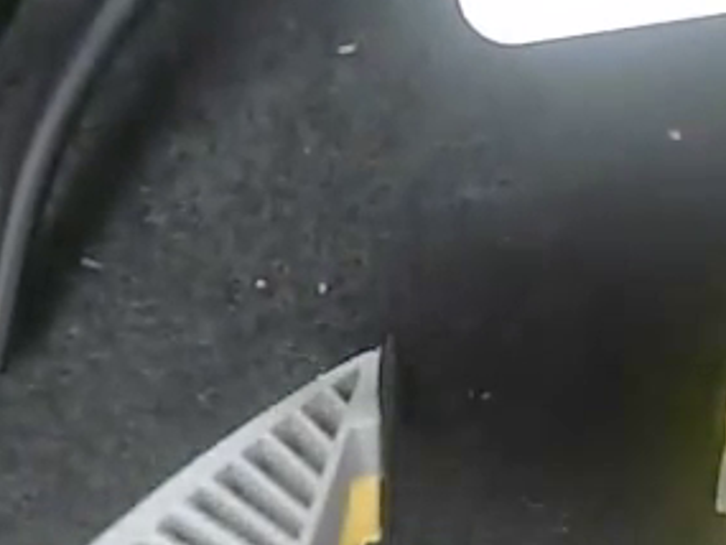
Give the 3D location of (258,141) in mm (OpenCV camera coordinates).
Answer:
(-10, -13, 114)

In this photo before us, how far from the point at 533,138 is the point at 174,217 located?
0.04 metres

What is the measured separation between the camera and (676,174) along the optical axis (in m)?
0.11

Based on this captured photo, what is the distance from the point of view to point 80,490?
133mm

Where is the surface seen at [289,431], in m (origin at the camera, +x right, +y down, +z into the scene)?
(-0.007, 0.016, 0.116)

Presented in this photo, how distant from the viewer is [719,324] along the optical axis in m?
0.12

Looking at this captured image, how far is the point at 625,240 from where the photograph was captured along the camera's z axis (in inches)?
4.52

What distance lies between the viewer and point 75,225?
0.12 metres

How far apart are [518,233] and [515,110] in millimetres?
13

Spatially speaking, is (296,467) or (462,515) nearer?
(296,467)

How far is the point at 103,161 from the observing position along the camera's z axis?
116 mm

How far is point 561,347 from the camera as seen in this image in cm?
12.1

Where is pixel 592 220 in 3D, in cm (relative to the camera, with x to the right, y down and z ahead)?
(2.3, -0.5, 11.4)

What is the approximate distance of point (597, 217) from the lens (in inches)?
4.49

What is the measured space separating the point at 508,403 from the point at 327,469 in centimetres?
2.4

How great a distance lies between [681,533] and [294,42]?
0.228 feet

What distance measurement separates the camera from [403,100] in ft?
0.36

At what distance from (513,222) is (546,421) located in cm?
2.4

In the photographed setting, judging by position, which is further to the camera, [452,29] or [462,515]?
[462,515]

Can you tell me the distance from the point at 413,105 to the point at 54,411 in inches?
2.03
